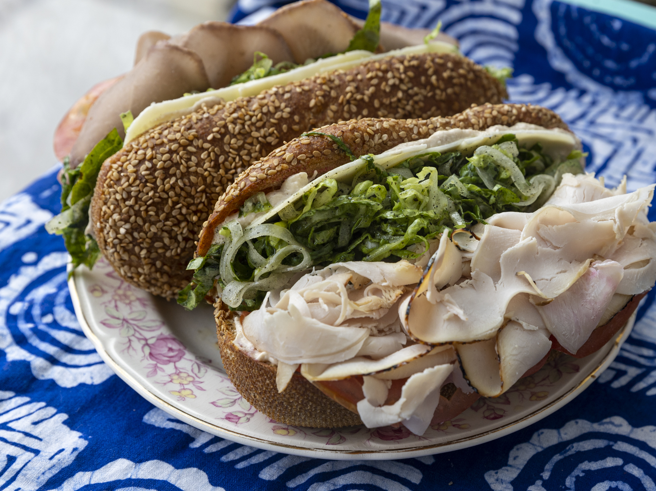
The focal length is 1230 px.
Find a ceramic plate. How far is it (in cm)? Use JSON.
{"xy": [222, 410], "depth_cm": 52.2}
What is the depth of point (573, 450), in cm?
54.3
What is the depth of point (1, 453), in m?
0.525
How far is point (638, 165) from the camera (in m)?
0.733
